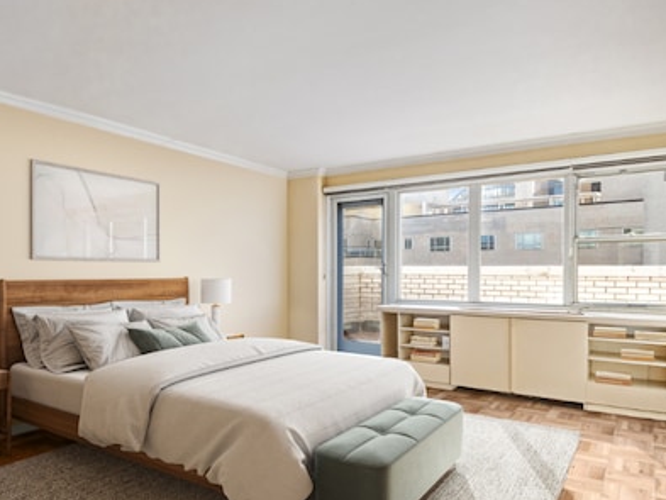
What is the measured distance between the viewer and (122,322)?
3.98 metres

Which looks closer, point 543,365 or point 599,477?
point 599,477

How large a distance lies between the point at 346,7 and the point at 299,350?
246 centimetres

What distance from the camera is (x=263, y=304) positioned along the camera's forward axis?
21.2ft

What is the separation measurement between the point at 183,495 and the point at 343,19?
271cm

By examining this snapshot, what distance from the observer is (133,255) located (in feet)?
15.5

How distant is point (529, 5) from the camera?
9.19 ft

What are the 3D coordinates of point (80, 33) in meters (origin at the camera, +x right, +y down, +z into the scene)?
(-1.39, -1.19, 2.84)

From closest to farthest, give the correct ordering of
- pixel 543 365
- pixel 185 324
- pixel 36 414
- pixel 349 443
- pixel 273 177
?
1. pixel 349 443
2. pixel 36 414
3. pixel 185 324
4. pixel 543 365
5. pixel 273 177

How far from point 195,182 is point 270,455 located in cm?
371

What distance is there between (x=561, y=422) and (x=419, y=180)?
9.60 feet

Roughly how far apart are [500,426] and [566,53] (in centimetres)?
276

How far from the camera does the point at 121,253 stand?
4623 millimetres

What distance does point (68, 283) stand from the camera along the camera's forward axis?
4111mm

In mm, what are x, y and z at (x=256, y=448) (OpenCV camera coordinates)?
(-361, 928, 2428)

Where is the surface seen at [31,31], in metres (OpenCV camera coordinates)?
(-1.65, -1.20, 2.78)

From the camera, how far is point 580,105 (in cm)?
450

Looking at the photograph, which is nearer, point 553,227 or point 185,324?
point 185,324

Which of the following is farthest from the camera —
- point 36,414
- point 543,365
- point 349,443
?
point 543,365

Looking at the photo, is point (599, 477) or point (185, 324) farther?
point (185, 324)

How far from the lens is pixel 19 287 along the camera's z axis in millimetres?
3769

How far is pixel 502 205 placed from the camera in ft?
19.6

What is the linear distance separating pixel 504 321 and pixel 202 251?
10.3ft
